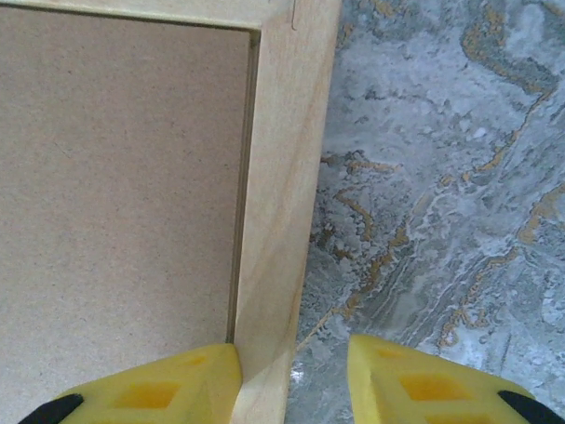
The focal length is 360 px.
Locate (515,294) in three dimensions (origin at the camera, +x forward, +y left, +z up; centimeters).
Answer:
(9.7, -6.3, -2.2)

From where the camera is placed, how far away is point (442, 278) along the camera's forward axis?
0.319 ft

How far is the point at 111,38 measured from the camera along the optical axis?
80mm

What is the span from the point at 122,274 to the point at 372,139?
0.072 m

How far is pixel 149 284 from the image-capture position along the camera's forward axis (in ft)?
0.304

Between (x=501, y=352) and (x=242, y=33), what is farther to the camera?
(x=501, y=352)

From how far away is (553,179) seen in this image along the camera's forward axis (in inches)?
3.50

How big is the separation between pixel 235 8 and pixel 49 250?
0.240ft

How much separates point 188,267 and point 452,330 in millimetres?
75

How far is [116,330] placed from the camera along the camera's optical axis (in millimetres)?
96

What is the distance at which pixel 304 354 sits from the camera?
0.349 ft

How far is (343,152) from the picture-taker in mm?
92

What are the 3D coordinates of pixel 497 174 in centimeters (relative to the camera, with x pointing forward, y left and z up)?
(9.0, -5.4, 0.9)

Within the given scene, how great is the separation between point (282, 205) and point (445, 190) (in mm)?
42

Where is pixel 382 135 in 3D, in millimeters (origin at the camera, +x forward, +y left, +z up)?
(90, -25, 19)

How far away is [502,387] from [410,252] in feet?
0.128

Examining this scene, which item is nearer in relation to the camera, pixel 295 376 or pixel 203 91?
pixel 203 91

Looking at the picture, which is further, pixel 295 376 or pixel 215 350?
pixel 295 376

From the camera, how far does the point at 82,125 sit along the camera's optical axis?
84 millimetres

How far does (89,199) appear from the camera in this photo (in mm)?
88

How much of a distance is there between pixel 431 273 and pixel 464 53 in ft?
0.181
